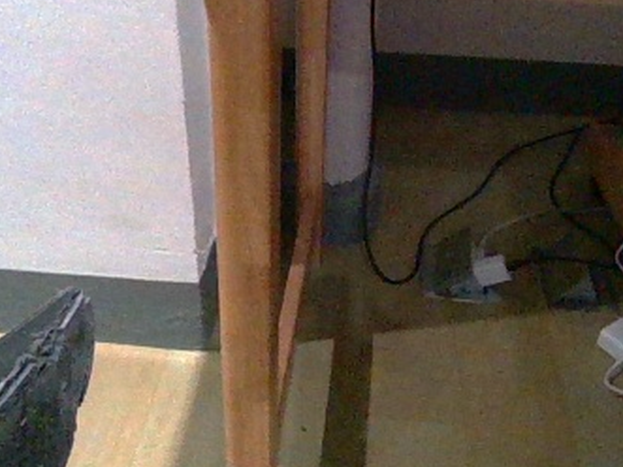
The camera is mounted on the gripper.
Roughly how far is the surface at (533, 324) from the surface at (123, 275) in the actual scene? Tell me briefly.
Just about 0.560 m.
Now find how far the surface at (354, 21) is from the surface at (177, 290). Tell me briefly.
About 0.380 m.
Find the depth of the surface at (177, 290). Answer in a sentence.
The camera is 0.903 m from the surface at (177, 290).
